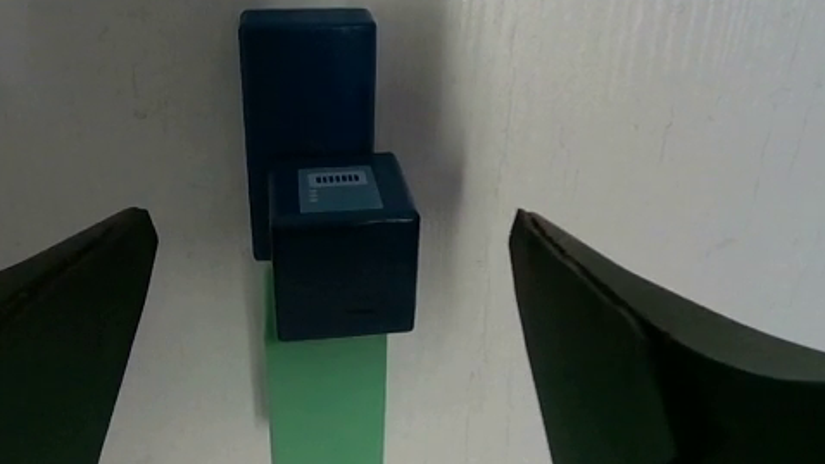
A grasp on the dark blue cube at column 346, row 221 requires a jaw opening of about 1.1 inches.
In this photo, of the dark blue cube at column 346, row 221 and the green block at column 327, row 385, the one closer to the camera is the dark blue cube.
